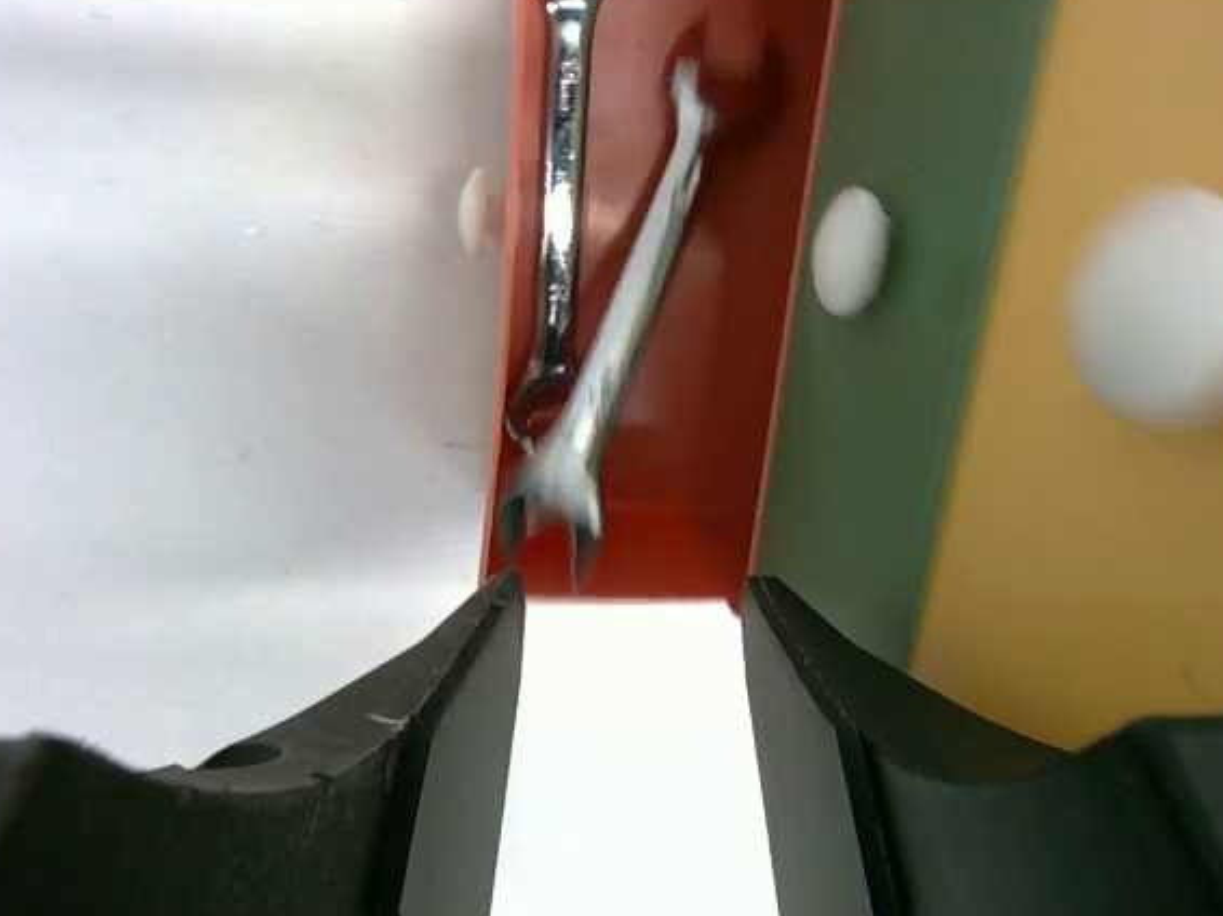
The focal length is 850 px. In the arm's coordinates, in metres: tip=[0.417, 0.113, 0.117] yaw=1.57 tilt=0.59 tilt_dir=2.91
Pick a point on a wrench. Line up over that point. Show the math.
Wrench: pixel (552, 372)
Going straight down, the gripper lands at: (570, 426)
Error right in the image: about -0.007 m
Error up in the image: about 0.023 m
Image right, in the arm's axes = (cos(yaw), sin(yaw)) = (cos(1.57), sin(1.57)) = (0.001, 1.000)
Image up, in the arm's axes = (-sin(yaw), cos(yaw)) = (-1.000, 0.001)
Move = error right * image right + error up * image up = -0.007 * (0.001, 1.000) + 0.023 * (-1.000, 0.001) = (-0.023, -0.007) m
Target = tip + move = (0.417, 0.113) + (-0.023, -0.007) = (0.394, 0.106) m
Distance to move = sqrt((-0.023)^2 + (-0.007)^2) = 0.024 m
Lined up before moving (within 0.02 m)? 0.024 >= 0.02, so no
